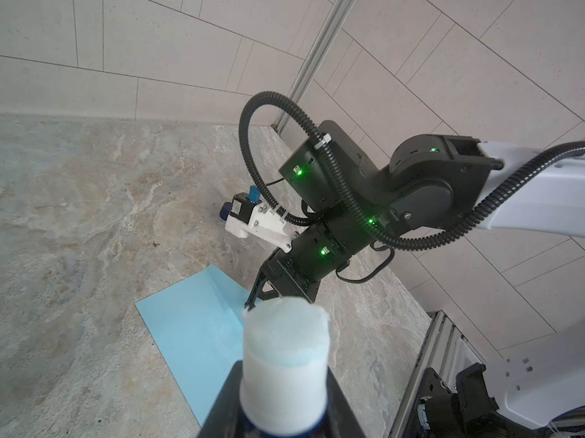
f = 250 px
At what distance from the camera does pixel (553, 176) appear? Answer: 19.6 cm.
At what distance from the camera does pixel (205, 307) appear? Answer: 34.8 cm.
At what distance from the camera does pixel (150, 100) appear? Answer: 53.0 cm.
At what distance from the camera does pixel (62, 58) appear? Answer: 38.8 cm.
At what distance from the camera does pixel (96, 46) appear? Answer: 40.9 cm.
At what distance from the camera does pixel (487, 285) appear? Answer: 62.3 cm.
